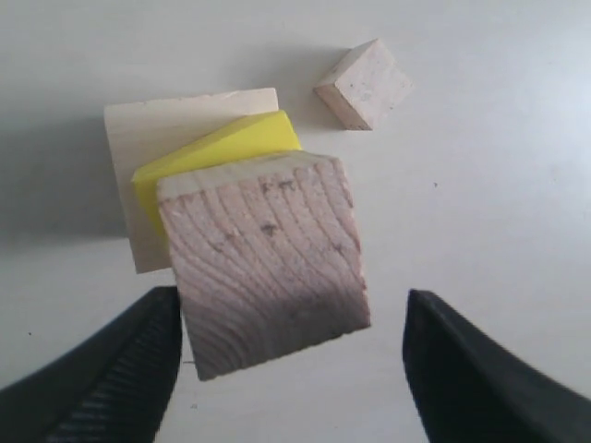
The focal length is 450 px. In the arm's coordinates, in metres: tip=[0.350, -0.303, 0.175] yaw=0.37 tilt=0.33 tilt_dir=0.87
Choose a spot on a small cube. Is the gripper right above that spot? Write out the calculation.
Small cube: at (366, 85)
Going straight down, the gripper lands at: (299, 321)
Offset right in the picture ≈ 0.089 m
Offset up in the picture ≈ 0.069 m
Picture right, in the arm's axes = (cos(yaw), sin(yaw)) = (cos(0.37), sin(0.37)) = (0.932, 0.362)
Picture up, in the arm's axes = (-sin(yaw), cos(yaw)) = (-0.362, 0.932)
Move = offset right × picture right + offset up × picture up = 0.089 × (0.932, 0.362) + 0.069 × (-0.362, 0.932) = (0.058, 0.097) m
Target = tip + move = (0.350, -0.303) + (0.058, 0.097) = (0.408, -0.206) m
Distance to move = √(0.058² + 0.097²) = 0.113 m
Lined up (within 0.02 m)? 0.113 ≥ 0.02, so no
